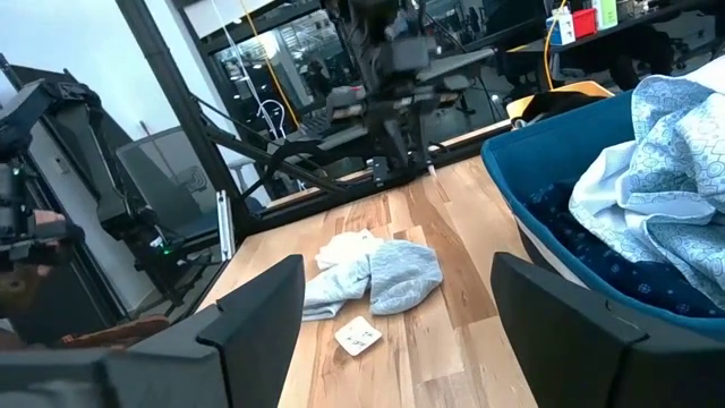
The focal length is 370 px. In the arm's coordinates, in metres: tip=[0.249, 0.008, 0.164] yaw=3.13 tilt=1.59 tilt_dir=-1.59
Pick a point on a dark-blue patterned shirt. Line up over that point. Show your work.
Dark-blue patterned shirt: at (600, 244)
Where the gripper would land: below the picture
Gap right in the picture: about 0.108 m
Gap up in the picture: about 0.109 m
Picture right, in the arm's axes = (cos(yaw), sin(yaw)) = (cos(3.13), sin(3.13)) = (-1.000, 0.012)
Picture up, in the arm's axes = (-sin(yaw), cos(yaw)) = (-0.012, -1.000)
Move = gap right * picture right + gap up * picture up = 0.108 * (-1.000, 0.012) + 0.109 * (-0.012, -1.000) = (-0.109, -0.108) m
Goal = tip + move = (0.249, 0.008) + (-0.109, -0.108) = (0.140, -0.100) m
Length of the move = sqrt((-0.109)^2 + (-0.108)^2) = 0.153 m
Lined up to begin with (within 0.02 m)? 0.153 >= 0.02, so no
